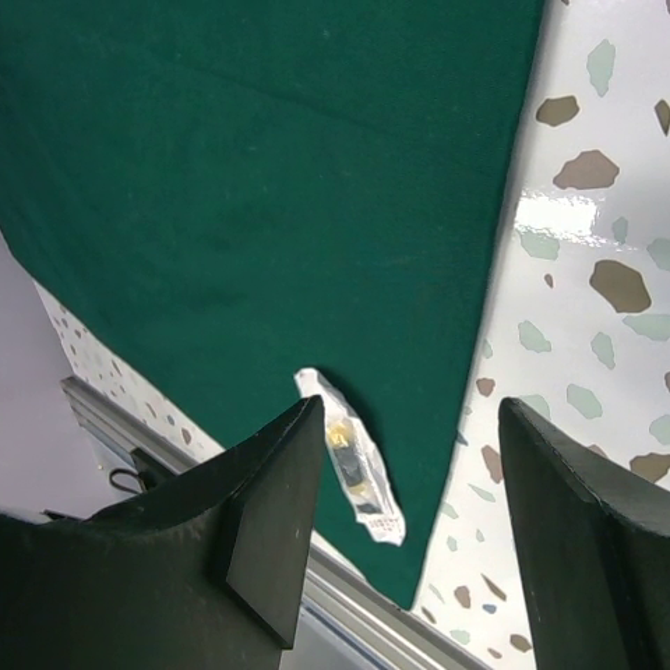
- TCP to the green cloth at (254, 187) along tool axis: 15 centimetres
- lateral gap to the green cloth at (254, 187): left 8 centimetres
